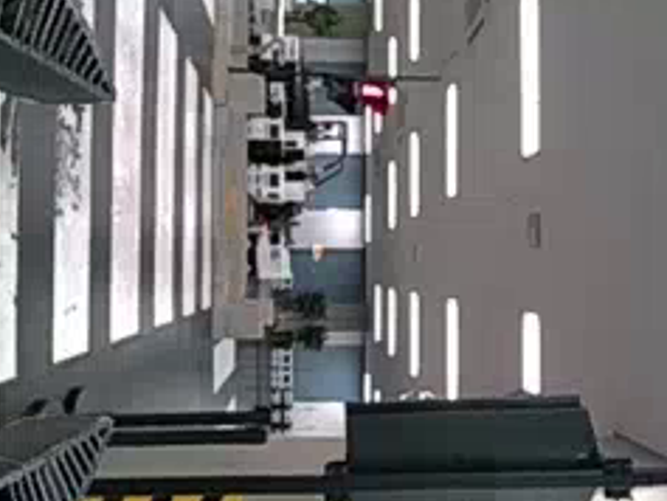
Tell me which of the surface at (645, 94) and the surface at (156, 111) sits nearer to the lens.
surface at (645, 94)
Need to know if the surface at (575, 1) is further from the camera than the surface at (195, 401). Answer yes or no.
no
Is the separation between the surface at (226, 465) and the camera under 2 m? Answer yes or no.
no
whats closer to the camera the surface at (491, 91) or the surface at (561, 350)
surface at (561, 350)
